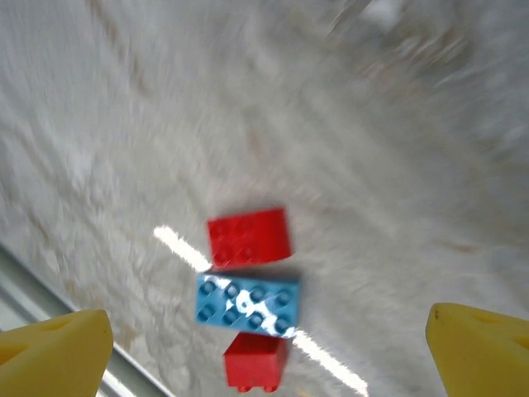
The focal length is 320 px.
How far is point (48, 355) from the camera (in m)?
0.068
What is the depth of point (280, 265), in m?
0.211
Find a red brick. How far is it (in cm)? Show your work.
Location: (248, 236)
Endpoints: (210, 244), (288, 232)
Span in the image = √((288 − 210)² + (244 − 232)²) = 79 px
Actual span ≈ 4.9 cm
Distance from the camera = focal length × actual span / span in the image = 320 × 4.9 / 79 = 19.8 cm
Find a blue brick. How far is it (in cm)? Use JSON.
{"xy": [248, 299], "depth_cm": 19.5}
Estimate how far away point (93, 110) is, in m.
0.240
